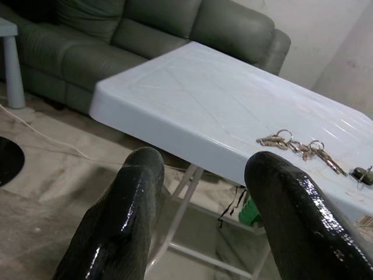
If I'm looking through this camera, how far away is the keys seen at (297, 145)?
0.366m
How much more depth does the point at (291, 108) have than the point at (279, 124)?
0.154m
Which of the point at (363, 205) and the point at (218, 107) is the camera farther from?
the point at (218, 107)
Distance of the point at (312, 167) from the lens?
0.323m
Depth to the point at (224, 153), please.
0.282m
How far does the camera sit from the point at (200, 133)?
0.283m
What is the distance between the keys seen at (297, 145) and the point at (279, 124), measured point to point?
0.066m
